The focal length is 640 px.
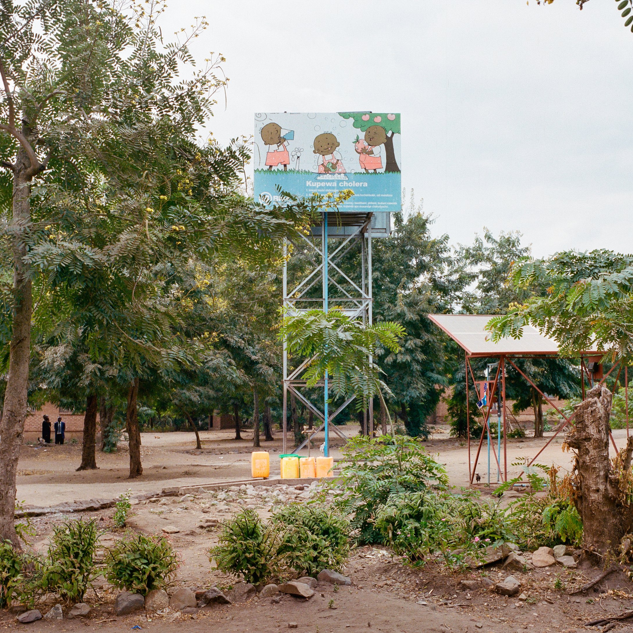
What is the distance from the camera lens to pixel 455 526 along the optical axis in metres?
6.22

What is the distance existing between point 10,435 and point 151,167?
2.92 metres

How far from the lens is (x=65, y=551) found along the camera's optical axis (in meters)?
5.27

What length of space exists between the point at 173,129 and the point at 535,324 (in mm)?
4887

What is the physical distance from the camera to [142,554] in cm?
536

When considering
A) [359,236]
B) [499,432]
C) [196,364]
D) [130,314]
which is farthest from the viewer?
[359,236]

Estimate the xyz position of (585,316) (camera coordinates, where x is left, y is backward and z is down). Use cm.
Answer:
(-301, -706, 0)

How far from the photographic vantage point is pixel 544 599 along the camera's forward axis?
5.32 metres

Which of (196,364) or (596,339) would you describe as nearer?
(596,339)

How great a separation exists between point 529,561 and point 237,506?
663 cm

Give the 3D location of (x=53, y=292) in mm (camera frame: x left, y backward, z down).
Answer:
(2466, -6007, -231)

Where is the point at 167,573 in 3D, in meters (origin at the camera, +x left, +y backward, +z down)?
(1.25, -5.43, 2.16)

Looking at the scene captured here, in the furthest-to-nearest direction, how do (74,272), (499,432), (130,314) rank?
(499,432) → (130,314) → (74,272)

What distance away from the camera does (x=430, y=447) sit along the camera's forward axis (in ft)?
89.5

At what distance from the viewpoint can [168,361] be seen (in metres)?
6.48

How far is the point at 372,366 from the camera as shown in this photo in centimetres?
564

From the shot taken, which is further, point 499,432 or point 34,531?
point 499,432

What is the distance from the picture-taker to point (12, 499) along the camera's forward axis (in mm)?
6327

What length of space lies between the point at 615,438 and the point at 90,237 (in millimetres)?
26715

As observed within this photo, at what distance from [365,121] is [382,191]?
2.24 m

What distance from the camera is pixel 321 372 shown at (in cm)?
578

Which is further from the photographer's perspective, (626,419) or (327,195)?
(626,419)

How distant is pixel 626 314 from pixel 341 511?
384 centimetres
